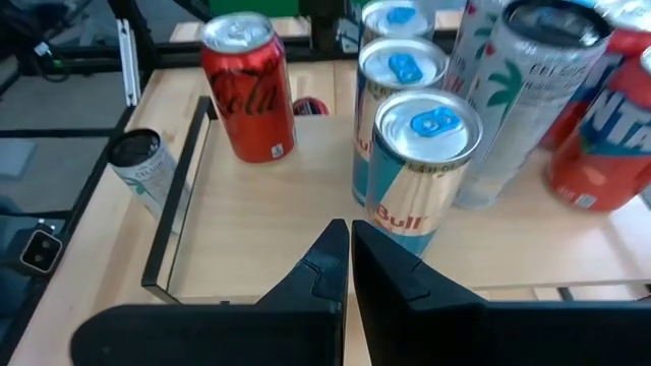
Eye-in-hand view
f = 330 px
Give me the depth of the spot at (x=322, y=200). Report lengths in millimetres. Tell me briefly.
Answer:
The spot at (x=322, y=200) is at a depth of 300 mm.
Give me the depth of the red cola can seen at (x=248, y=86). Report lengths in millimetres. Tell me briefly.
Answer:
The red cola can seen at (x=248, y=86) is at a depth of 249 mm.
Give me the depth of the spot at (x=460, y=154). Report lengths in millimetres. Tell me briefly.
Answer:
The spot at (x=460, y=154) is at a depth of 155 mm.
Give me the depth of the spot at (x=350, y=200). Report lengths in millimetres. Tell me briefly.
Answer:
The spot at (x=350, y=200) is at a depth of 299 mm.
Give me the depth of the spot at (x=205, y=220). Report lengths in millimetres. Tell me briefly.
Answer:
The spot at (x=205, y=220) is at a depth of 292 mm.
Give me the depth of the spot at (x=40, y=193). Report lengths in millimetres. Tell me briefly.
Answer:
The spot at (x=40, y=193) is at a depth of 1560 mm.
